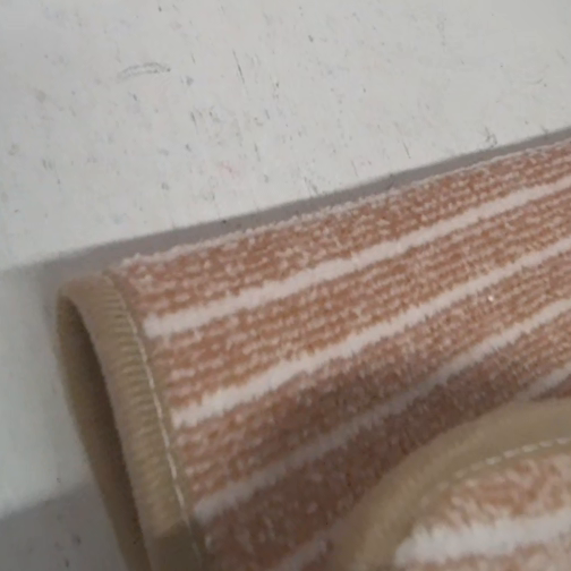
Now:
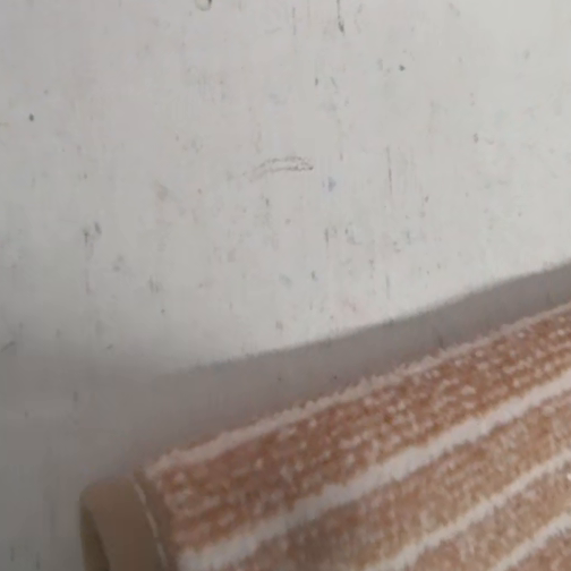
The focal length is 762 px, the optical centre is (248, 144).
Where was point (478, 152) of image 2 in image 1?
[315, 46]
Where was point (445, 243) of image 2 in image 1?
[301, 113]
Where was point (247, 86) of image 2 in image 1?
[101, 15]
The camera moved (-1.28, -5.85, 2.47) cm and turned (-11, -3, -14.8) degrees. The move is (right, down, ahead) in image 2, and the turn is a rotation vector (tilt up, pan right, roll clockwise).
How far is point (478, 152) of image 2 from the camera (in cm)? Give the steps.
Match in image 1: (315, 46)
Lens distortion: small, but non-square pixels can throw off triangulation
Depth ≈ 17.4 cm
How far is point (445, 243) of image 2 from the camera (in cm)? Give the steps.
Match in image 1: (301, 113)
Lens distortion: small, but non-square pixels can throw off triangulation
Depth ≈ 16.4 cm
